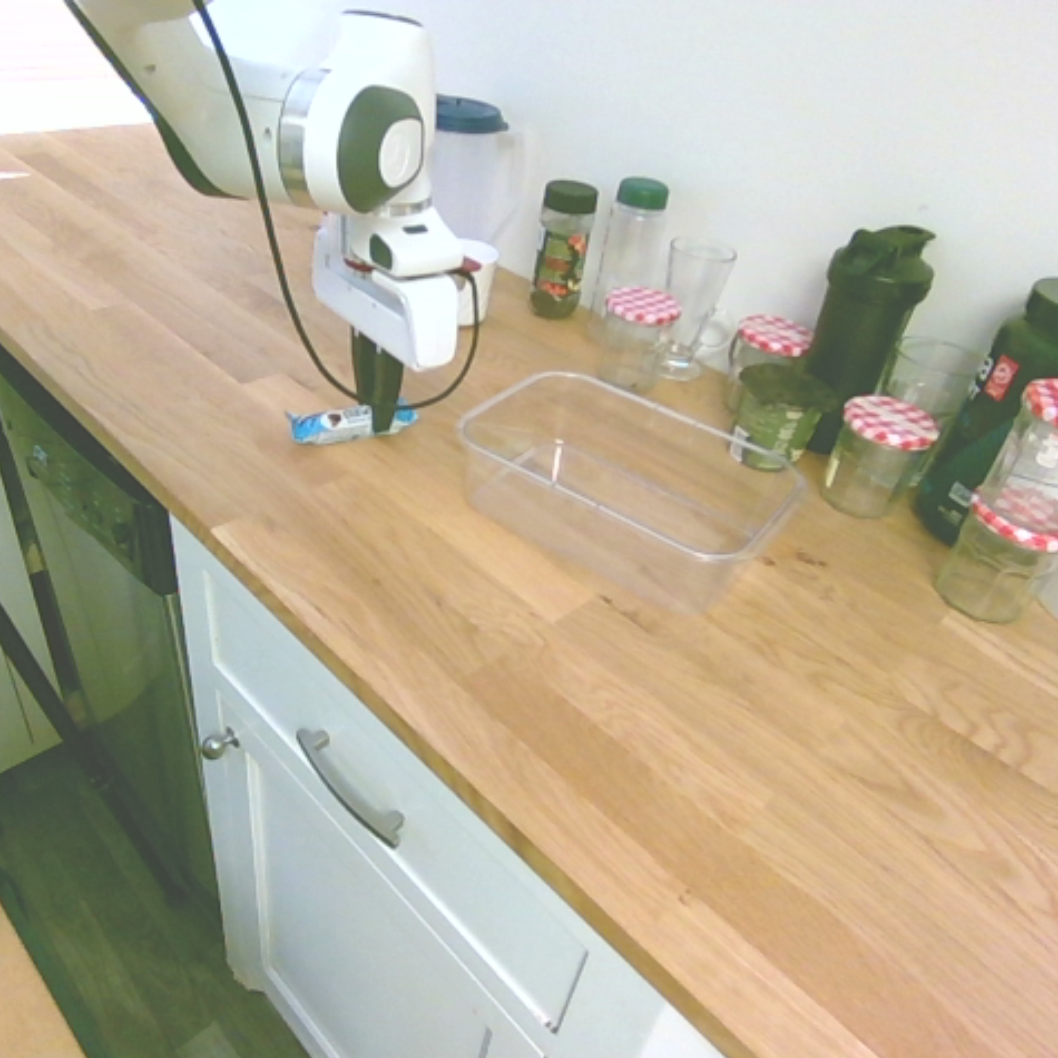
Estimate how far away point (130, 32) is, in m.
0.490
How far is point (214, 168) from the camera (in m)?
0.626
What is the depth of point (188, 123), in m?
0.601
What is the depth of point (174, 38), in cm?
54.8
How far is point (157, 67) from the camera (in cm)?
54.4
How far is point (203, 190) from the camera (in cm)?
65.5
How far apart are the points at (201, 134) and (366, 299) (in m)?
0.200
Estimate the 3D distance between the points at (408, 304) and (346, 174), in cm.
12.4
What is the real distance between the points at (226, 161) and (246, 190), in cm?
2.5
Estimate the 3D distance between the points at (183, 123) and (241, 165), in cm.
4.5
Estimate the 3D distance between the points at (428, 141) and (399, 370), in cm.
19.8
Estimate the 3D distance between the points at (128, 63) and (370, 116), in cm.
15.3
